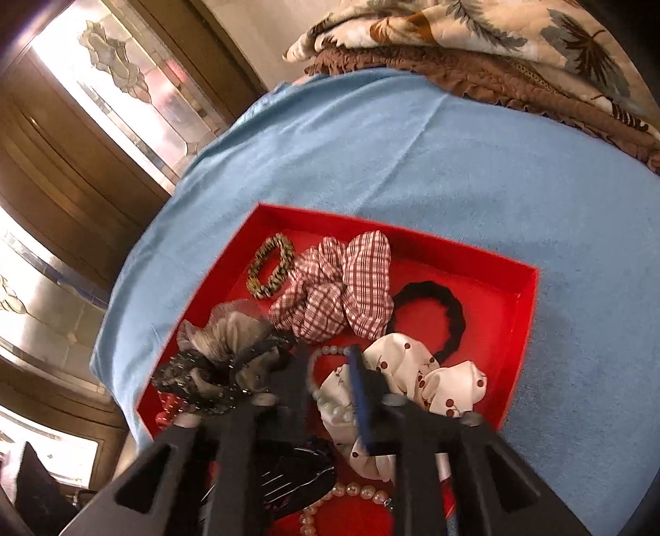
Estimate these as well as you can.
depth at the white cherry-print scrunchie (inches) = 3.9
checked scrunchie (x, y) = (342, 285)
depth to the blue cloth at (413, 157) (inches) = 9.2
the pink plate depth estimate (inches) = pink plate not visible
